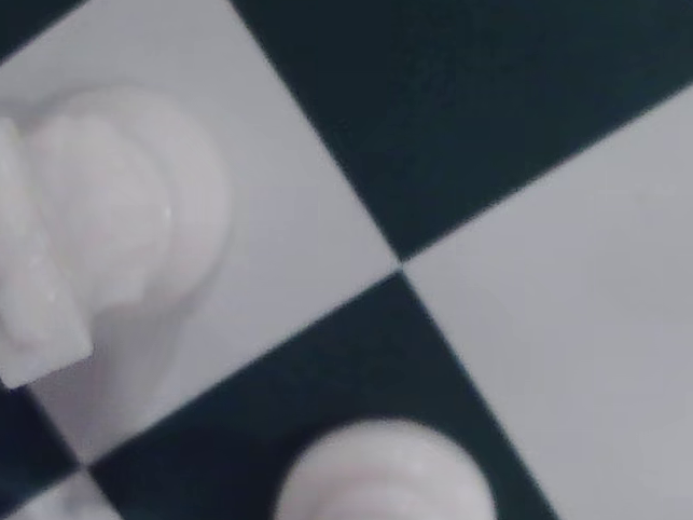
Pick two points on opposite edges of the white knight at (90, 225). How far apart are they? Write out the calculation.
True size ~ 1.8 cm
Edges: (40, 113), (130, 312)
Apparent size = sqrt((130 - 40)**2 + (312 - 113)**2) = 218 px
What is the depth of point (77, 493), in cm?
13.2
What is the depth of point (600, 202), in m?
0.122
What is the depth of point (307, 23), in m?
0.120
